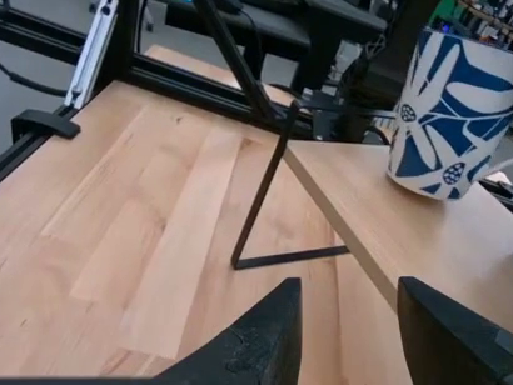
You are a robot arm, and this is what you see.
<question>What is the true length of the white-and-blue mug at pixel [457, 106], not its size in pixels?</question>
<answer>Around 11.1 cm</answer>
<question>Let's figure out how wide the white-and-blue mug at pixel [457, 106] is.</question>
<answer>Around 7.7 cm</answer>
